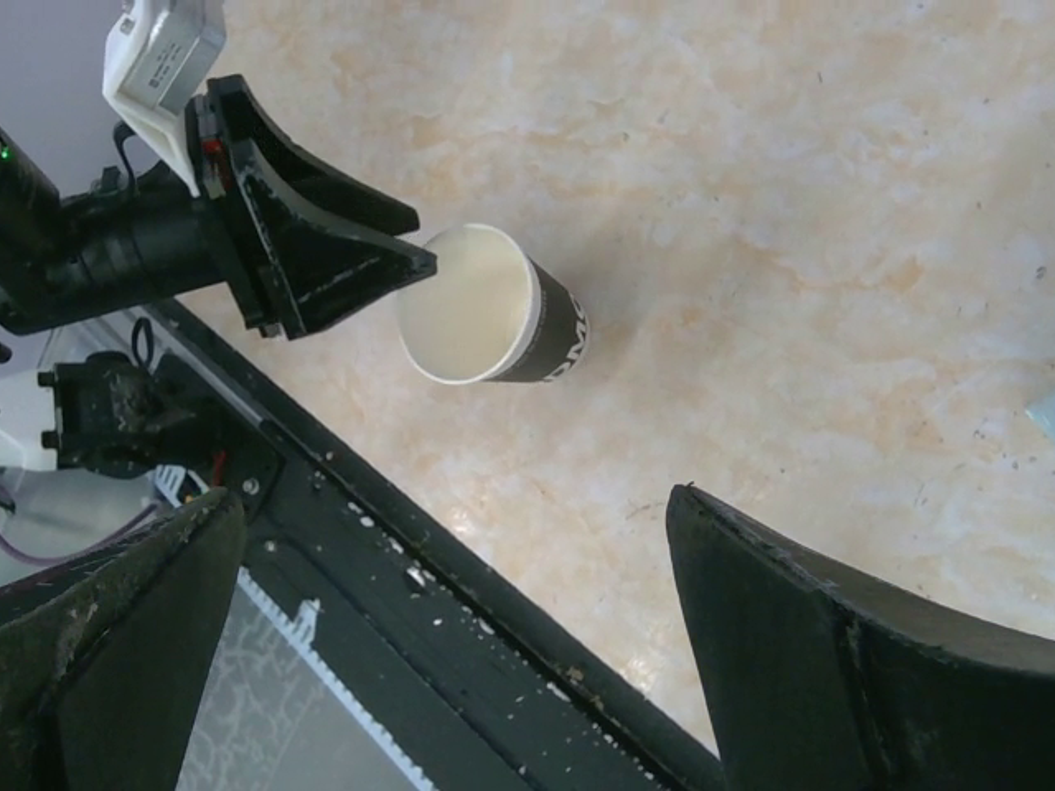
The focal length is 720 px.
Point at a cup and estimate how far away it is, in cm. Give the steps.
Position in the image: (495, 325)
Opposite edges: (434, 378), (537, 265)
Size in pixels = sqrt((537 - 434)^2 + (378 - 265)^2) = 153 px
True size ≈ 8.4 cm
Depth = focal length * true size / size in pixels = 720 * 8.4 / 153 = 39.5 cm
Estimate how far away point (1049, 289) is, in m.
0.34
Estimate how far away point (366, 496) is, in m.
0.57
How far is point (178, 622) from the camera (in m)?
0.11
